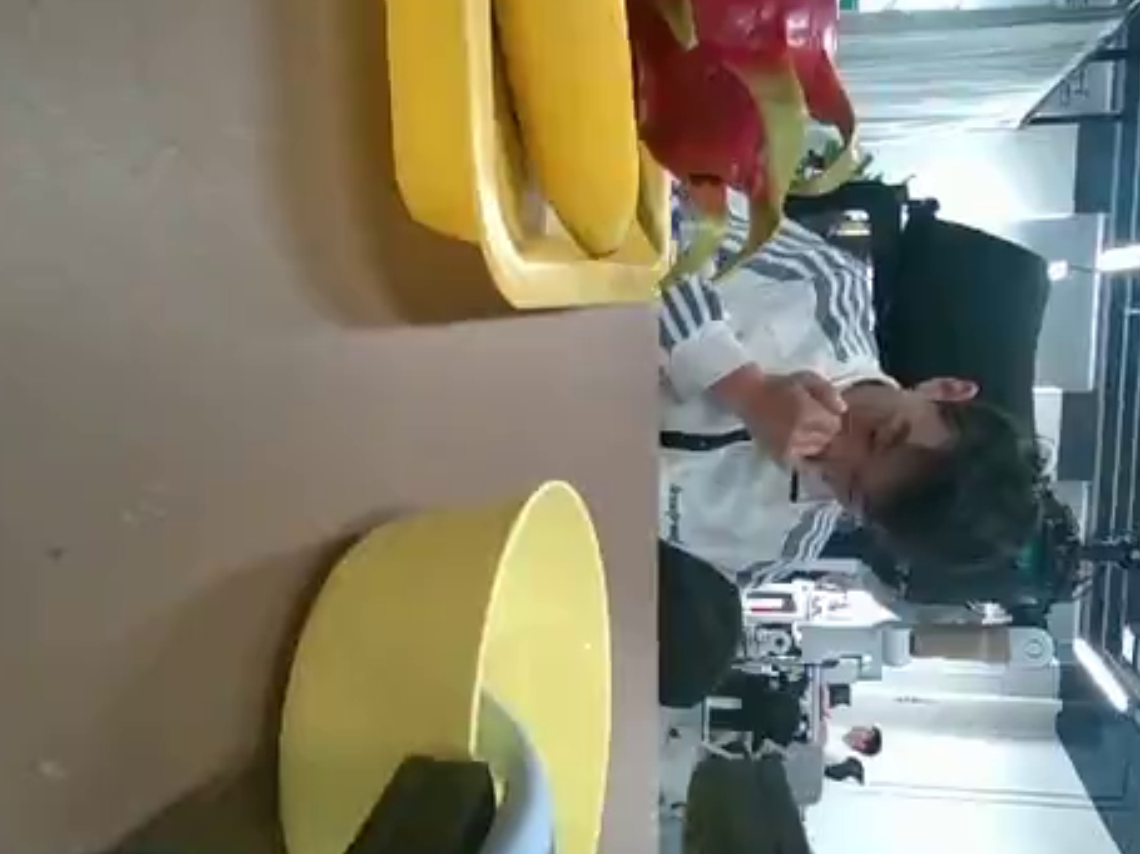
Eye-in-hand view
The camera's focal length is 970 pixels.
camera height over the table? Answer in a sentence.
The camera is at 113 mm.
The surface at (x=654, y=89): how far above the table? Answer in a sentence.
It's 43 mm up.
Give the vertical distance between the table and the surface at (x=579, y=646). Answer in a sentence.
Its height is 39 mm.
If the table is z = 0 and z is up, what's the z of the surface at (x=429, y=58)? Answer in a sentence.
Its height is 16 mm.
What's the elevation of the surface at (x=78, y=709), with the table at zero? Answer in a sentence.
Its height is 0 mm.
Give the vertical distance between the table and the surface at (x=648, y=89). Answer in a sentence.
Its height is 41 mm.
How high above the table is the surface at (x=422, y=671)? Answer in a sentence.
Its height is 36 mm.
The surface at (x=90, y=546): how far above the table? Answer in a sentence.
It's 0 mm up.
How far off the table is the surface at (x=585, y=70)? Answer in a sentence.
Its height is 32 mm.
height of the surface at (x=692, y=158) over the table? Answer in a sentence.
It's 55 mm up.
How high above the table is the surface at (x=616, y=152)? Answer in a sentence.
Its height is 37 mm.
